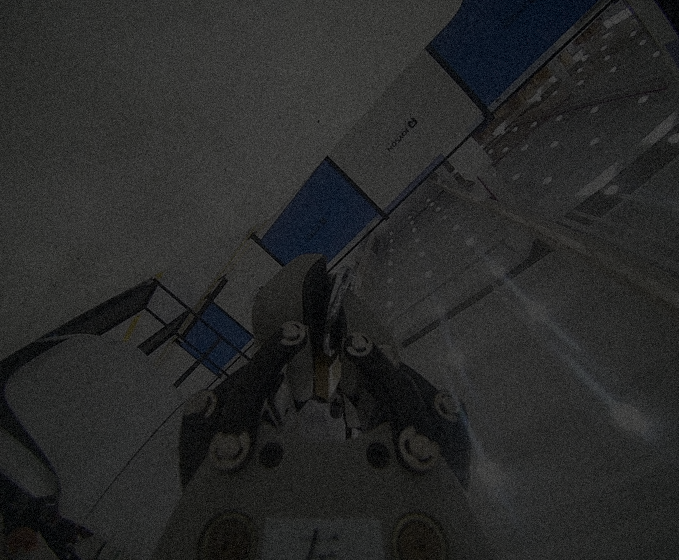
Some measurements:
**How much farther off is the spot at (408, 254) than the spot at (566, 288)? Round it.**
About 4.0 metres.

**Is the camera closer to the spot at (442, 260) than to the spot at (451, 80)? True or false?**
False.

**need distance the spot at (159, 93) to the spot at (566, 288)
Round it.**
About 9.3 metres.

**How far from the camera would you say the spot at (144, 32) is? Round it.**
About 0.1 metres.

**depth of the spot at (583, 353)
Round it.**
About 5.8 metres.

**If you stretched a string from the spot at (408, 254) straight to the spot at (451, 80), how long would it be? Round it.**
About 8.6 metres.

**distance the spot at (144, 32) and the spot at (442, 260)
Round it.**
About 10.4 metres.

